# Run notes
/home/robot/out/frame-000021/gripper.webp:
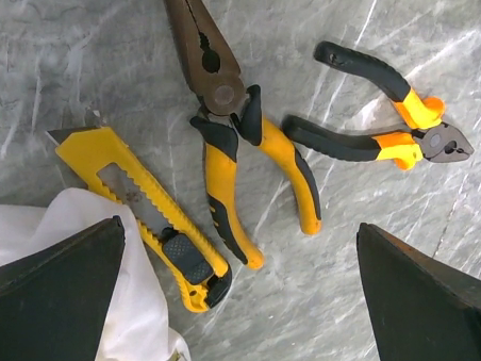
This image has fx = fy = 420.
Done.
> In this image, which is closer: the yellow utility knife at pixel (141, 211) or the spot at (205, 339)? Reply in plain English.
It's the yellow utility knife at pixel (141, 211).
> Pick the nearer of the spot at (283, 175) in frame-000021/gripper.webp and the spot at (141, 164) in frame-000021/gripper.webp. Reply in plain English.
The spot at (141, 164) in frame-000021/gripper.webp is closest.
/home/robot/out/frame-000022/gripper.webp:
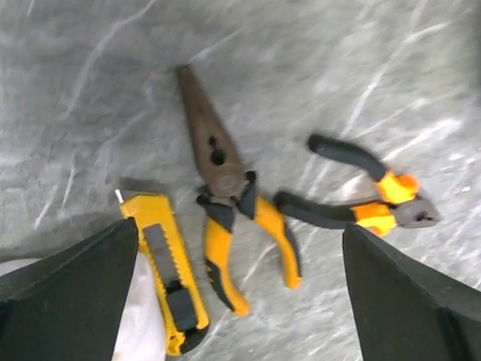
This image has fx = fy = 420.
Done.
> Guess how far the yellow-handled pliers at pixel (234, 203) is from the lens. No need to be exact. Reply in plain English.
Somewhere near 0.22m.
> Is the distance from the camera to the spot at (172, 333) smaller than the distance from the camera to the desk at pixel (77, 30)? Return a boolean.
false
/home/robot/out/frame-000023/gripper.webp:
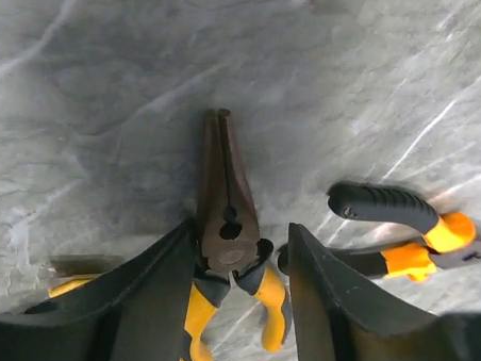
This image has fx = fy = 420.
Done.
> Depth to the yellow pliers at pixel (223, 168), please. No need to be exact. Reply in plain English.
It's about 0.12m away.
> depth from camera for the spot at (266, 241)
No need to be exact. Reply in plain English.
Its depth is about 0.15m.
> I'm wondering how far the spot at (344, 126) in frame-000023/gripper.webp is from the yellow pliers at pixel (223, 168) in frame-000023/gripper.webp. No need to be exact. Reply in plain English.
About 0.04m.
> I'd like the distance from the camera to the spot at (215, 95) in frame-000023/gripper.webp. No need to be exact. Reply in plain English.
Somewhere near 0.11m.
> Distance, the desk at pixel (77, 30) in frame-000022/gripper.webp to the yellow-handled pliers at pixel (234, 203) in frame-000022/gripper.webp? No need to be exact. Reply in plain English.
Approximately 0.11m.
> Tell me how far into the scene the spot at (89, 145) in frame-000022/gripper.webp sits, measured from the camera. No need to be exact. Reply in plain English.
0.18m from the camera.
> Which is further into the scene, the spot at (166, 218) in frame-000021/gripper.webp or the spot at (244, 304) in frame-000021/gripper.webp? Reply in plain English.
The spot at (244, 304) in frame-000021/gripper.webp is further away.
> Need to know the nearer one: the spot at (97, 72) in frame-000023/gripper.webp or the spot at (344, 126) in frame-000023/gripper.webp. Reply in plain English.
The spot at (97, 72) in frame-000023/gripper.webp, I think.
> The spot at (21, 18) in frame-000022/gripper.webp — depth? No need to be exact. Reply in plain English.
The depth is 0.15m.
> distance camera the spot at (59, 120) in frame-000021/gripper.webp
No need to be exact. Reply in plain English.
Around 0.17m.
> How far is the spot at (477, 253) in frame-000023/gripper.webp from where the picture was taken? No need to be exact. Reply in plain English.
Depth: 0.23m.
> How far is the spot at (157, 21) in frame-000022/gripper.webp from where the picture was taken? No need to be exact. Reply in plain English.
Roughly 0.17m.
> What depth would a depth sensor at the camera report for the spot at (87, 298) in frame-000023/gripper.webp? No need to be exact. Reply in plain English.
Approximately 0.08m.
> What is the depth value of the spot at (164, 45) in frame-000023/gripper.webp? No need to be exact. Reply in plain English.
Maybe 0.10m.
